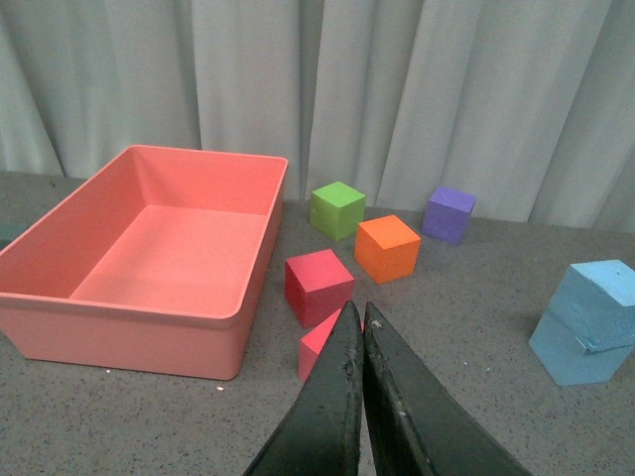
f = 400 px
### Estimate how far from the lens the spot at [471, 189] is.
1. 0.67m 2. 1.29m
1. 0.67m

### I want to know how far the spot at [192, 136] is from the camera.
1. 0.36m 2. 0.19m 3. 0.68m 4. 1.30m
3. 0.68m

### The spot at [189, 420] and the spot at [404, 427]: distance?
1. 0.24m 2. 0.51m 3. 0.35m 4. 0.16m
3. 0.35m

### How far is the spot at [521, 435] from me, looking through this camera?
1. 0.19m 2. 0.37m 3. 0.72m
2. 0.37m

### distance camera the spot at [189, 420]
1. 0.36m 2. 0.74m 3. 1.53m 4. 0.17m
1. 0.36m

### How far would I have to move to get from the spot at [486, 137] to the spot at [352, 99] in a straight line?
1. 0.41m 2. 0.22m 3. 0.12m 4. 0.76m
2. 0.22m

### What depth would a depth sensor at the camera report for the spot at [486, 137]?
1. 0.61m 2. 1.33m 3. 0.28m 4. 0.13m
1. 0.61m

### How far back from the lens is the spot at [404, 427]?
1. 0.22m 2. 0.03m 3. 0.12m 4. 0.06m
4. 0.06m

